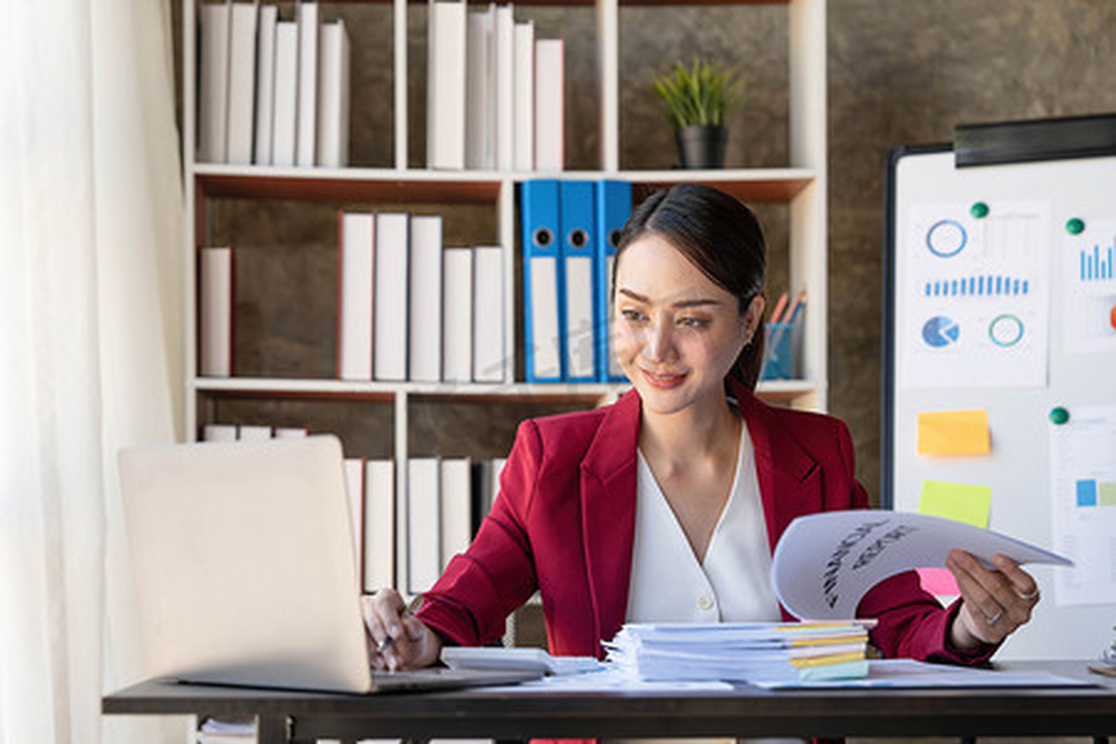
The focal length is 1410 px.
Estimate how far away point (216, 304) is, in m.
2.918
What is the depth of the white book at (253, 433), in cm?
295.3
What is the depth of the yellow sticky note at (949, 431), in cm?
280.7
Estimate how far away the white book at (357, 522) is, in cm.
293.0
